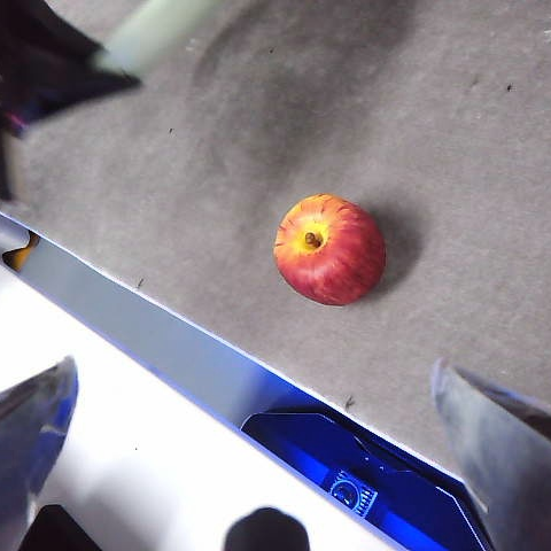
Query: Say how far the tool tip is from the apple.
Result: 7.7 inches
